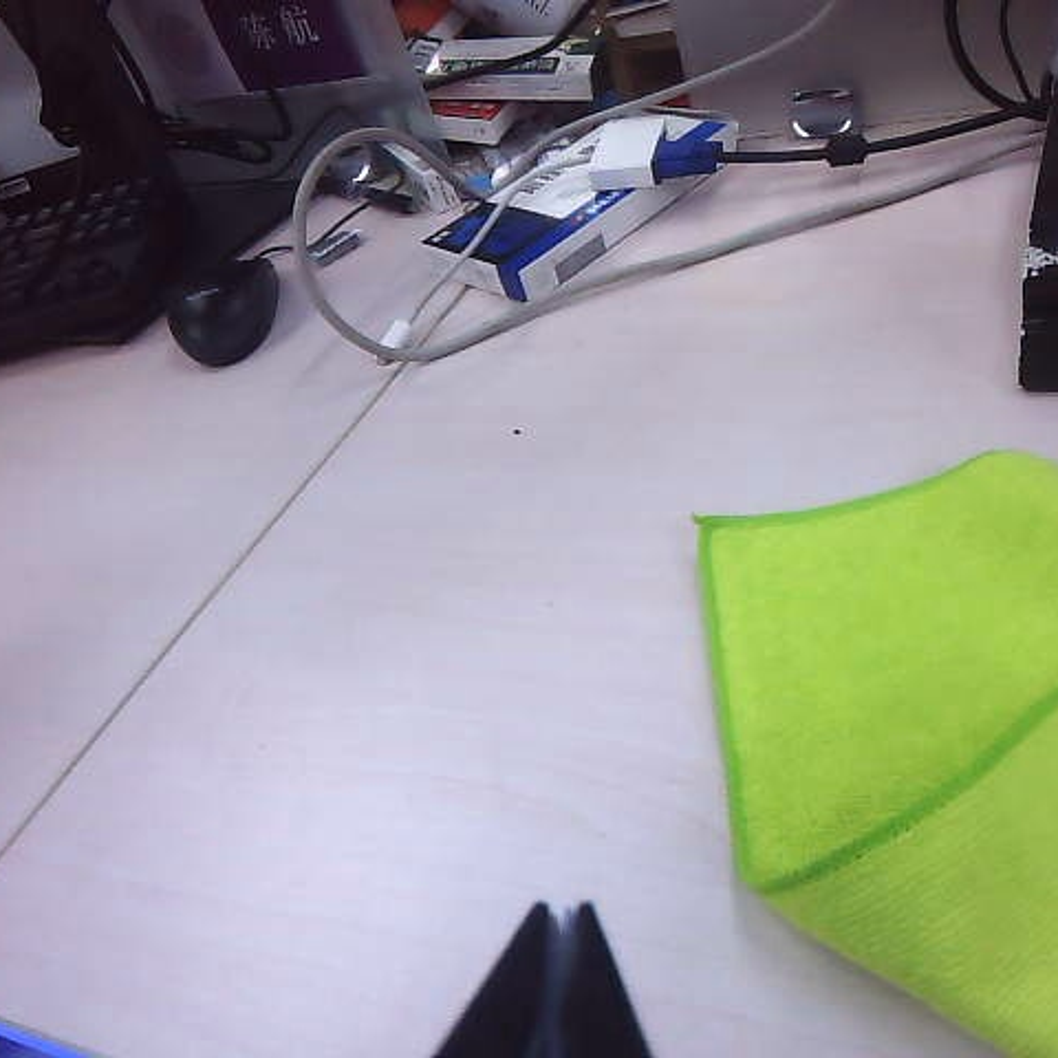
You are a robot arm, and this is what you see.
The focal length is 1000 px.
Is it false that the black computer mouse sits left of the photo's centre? no
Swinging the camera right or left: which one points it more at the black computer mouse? left
